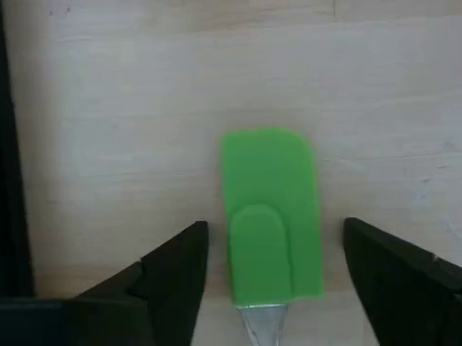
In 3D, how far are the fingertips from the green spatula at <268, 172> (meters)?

0.022 meters.

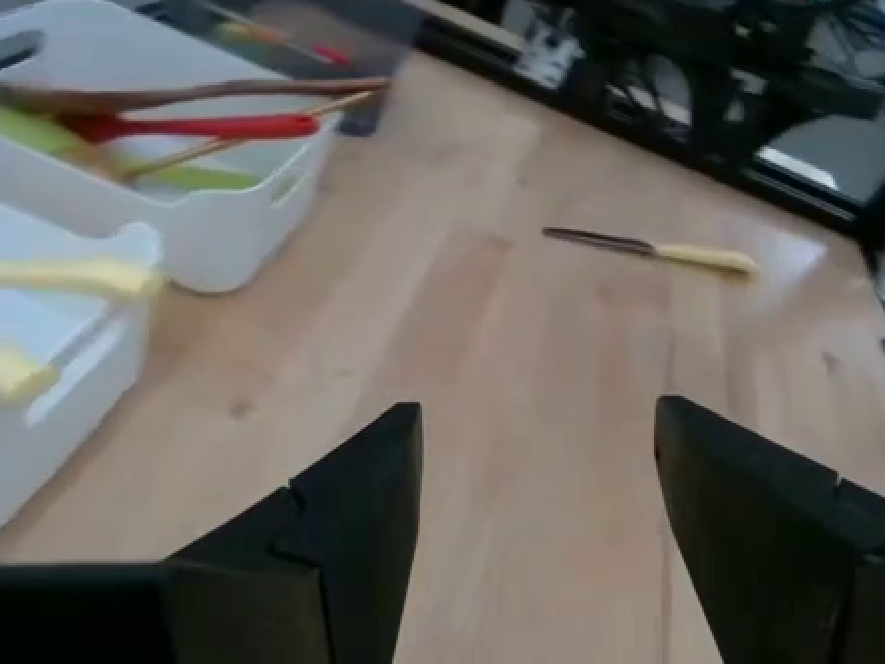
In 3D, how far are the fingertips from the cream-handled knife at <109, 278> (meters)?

0.209 meters.

